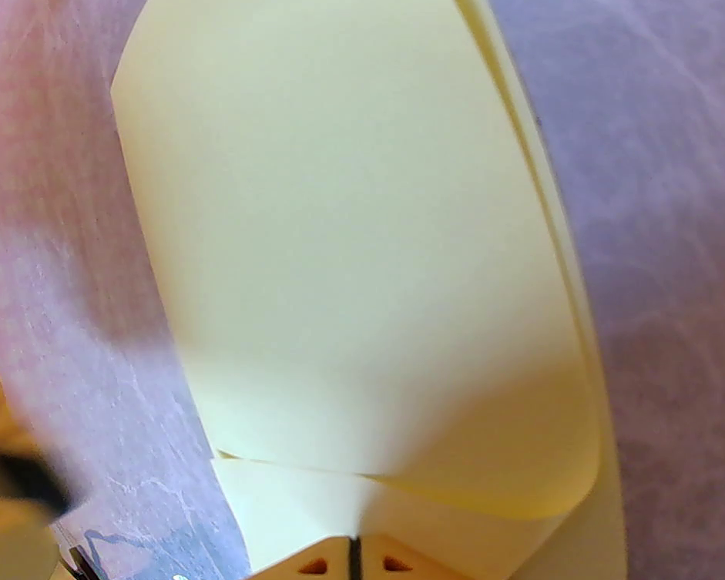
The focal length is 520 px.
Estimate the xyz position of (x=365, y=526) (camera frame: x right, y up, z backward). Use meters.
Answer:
(0.001, -0.044, -0.089)

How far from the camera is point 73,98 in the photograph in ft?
0.48

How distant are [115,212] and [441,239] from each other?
106mm

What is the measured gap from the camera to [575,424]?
0.190 feet

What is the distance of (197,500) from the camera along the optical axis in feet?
0.46

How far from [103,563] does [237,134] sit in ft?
1.26

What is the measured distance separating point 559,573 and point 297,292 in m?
0.06

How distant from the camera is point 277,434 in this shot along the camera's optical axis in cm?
10.0

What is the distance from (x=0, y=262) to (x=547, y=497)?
15.23 inches

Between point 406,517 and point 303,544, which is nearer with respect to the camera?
point 406,517

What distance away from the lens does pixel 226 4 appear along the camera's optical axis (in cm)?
8.2

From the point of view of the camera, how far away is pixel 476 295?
63 millimetres

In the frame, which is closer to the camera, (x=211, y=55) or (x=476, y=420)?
(x=476, y=420)

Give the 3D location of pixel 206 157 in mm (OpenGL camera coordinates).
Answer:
(-30, 26, -96)

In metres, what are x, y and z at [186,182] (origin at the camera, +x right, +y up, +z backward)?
(-0.037, 0.023, -0.102)

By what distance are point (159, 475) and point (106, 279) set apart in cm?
6.8

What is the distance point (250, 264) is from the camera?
0.305 ft

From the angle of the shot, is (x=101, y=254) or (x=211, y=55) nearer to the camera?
(x=211, y=55)

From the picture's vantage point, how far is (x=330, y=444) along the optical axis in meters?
0.09

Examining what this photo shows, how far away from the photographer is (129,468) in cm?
18.1

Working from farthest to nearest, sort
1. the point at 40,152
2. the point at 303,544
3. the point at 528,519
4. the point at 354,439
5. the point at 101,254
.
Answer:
the point at 40,152 → the point at 101,254 → the point at 303,544 → the point at 354,439 → the point at 528,519

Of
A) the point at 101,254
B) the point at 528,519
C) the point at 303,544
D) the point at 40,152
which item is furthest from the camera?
the point at 40,152
